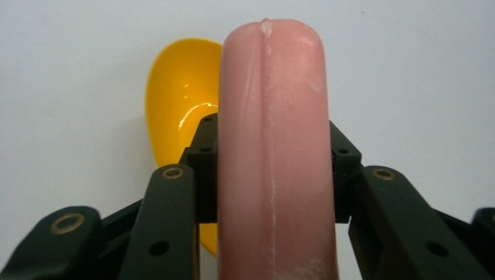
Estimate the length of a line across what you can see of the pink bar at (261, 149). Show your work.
True size ≈ 3.3 cm
Edge pixels: (218, 149), (329, 149)
Apparent size = 329 - 218 = 111 px
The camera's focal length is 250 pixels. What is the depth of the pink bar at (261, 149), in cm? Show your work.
Depth = focal length * true size / apparent size = 250 * 3.3 / 111 = 7.4 cm
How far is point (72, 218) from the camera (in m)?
0.06
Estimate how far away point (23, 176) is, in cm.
14.7
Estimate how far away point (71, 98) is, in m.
0.17
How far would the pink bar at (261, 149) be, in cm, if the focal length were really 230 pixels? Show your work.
Depth = focal length * true size / apparent size = 230 * 3.3 / 111 = 6.8 cm
